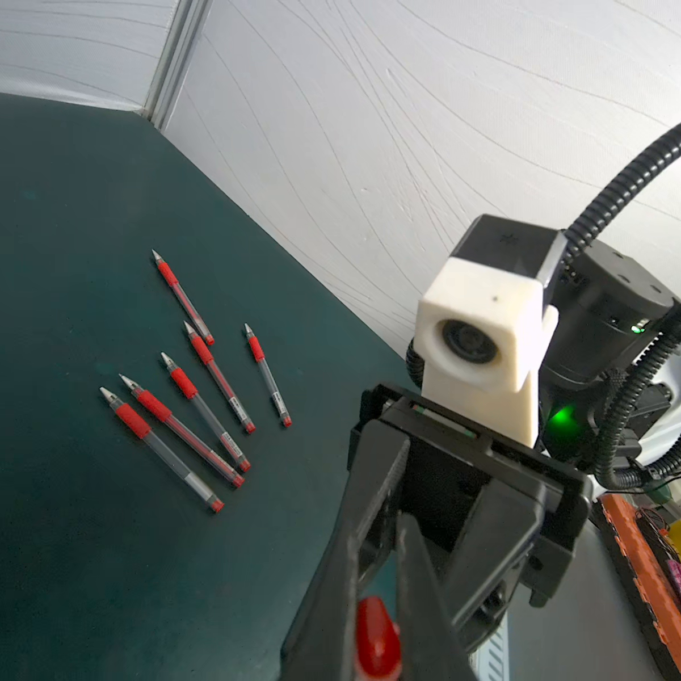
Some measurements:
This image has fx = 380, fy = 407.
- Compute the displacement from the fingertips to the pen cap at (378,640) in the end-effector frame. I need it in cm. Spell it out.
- Right zero centimetres / down zero centimetres / back two centimetres
